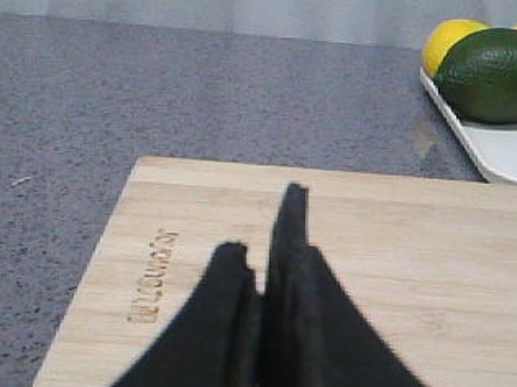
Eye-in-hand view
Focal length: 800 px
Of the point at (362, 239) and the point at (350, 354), the point at (362, 239) is lower.
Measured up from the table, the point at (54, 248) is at 0.0 cm.
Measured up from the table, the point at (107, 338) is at 1.6 cm.
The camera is 16.8 cm above the table.
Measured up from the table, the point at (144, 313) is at 1.6 cm.
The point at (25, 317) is 0.0 cm above the table.
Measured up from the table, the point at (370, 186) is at 1.6 cm.
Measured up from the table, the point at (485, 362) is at 1.5 cm.
